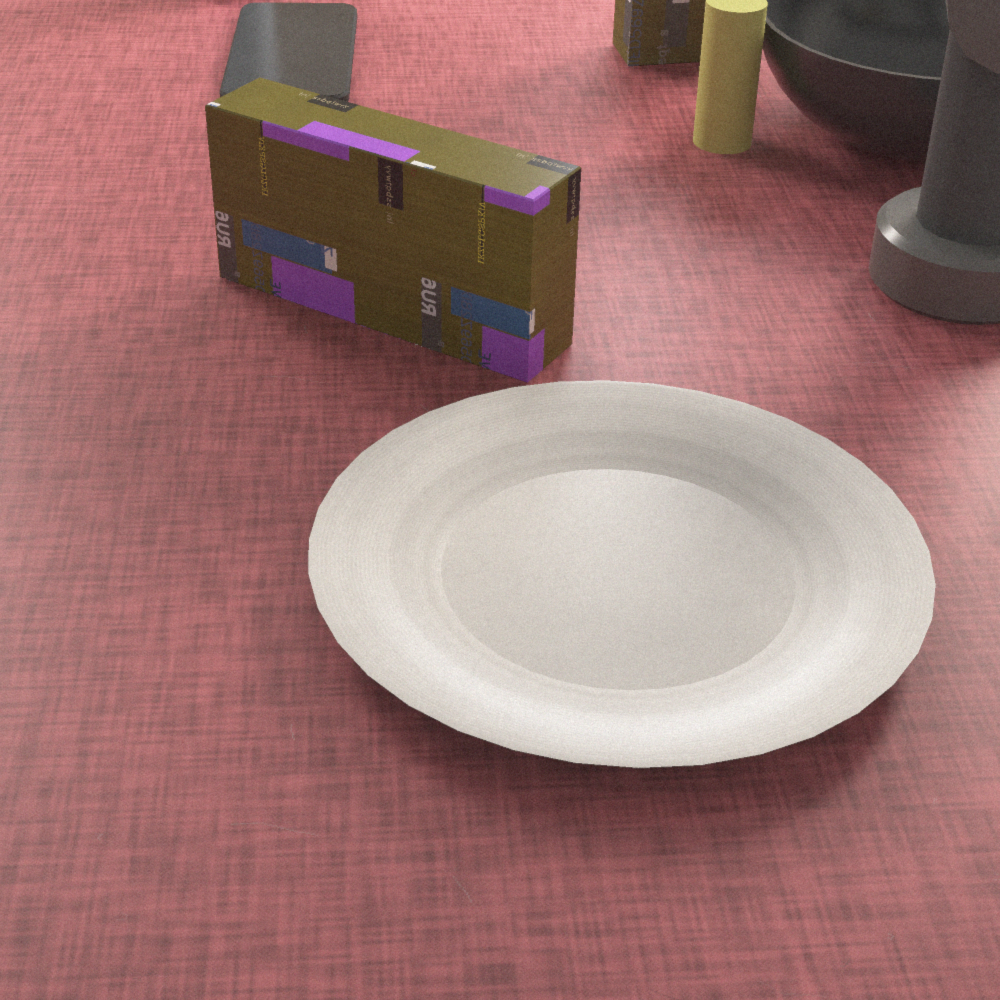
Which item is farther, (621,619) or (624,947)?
(621,619)

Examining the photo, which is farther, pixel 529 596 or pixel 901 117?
pixel 901 117

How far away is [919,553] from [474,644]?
0.176 meters

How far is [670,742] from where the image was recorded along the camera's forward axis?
0.566 metres

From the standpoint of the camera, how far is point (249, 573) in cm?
65.7

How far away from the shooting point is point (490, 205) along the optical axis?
2.402 ft

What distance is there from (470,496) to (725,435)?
0.375 ft

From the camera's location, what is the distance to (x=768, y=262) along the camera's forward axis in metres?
0.872

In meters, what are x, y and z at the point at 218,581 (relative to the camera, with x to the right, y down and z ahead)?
(-0.108, 0.031, 0.652)

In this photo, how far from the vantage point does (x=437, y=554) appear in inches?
26.02

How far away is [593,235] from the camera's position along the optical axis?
89.2cm

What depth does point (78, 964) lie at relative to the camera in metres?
0.505

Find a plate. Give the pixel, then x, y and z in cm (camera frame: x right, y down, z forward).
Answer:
[621, 573], at (4.7, 2.8, 65.5)

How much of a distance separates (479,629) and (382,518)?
0.228 ft

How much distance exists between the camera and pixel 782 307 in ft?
2.736

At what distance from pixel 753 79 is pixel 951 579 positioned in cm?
39.9

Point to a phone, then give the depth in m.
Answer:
(294,47), 1.075 m

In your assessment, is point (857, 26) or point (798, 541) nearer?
point (798, 541)

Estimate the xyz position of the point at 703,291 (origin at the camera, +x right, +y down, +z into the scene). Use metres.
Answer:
(0.101, -0.104, 0.845)
